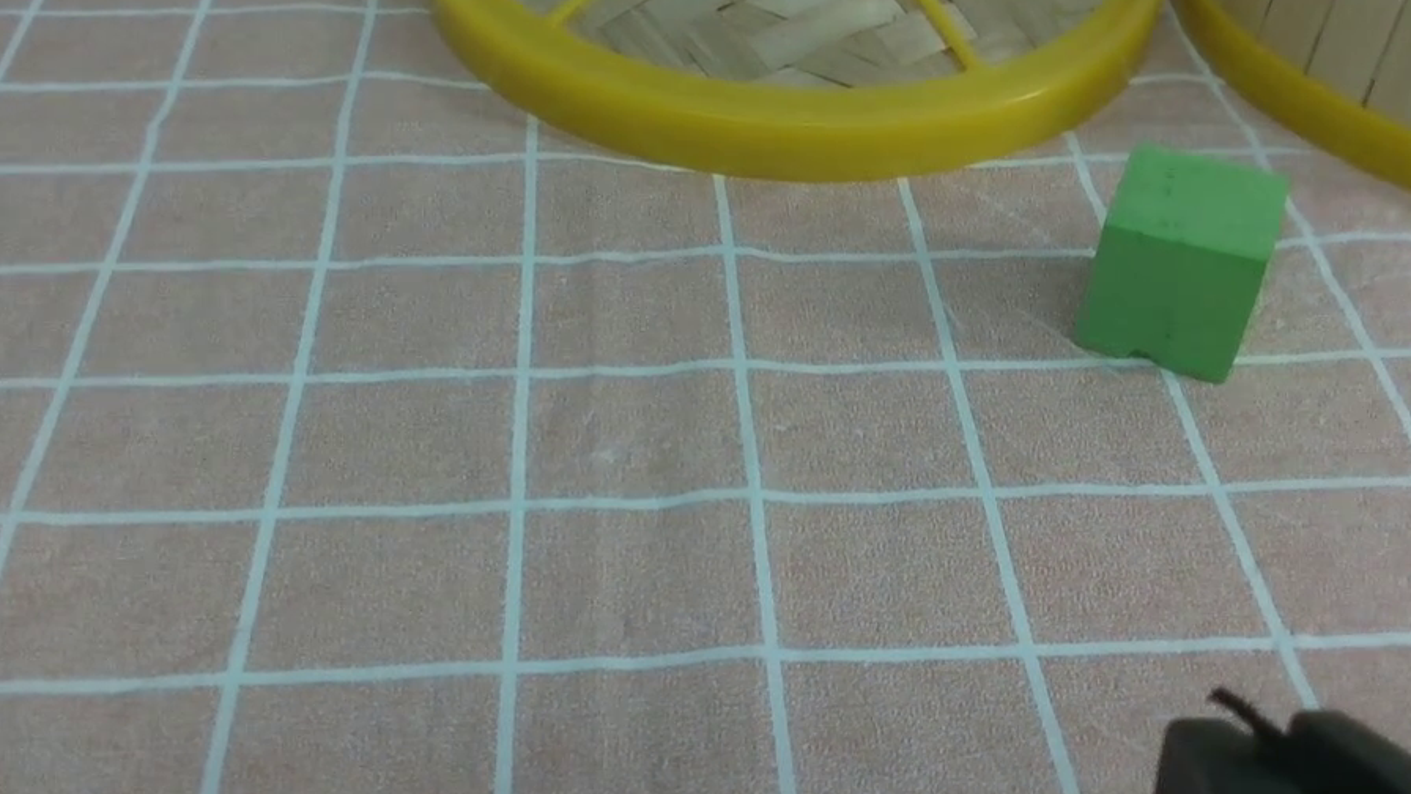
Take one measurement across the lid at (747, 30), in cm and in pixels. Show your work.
Real size ≈ 19.2 cm
Opposite edges: (441, 30), (1150, 30)
Size in pixels = 1150 − 441 = 709 px
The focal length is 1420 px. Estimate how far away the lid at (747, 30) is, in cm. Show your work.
Depth = focal length × real size ÷ size in pixels = 1420 × 19.2 ÷ 709 = 38.5 cm
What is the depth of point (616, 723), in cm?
24.2
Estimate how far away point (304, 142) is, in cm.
35.9
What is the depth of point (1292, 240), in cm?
34.7
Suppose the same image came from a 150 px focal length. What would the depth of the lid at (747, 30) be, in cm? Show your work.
Depth = focal length × real size ÷ size in pixels = 150 × 19.2 ÷ 709 = 4.1 cm
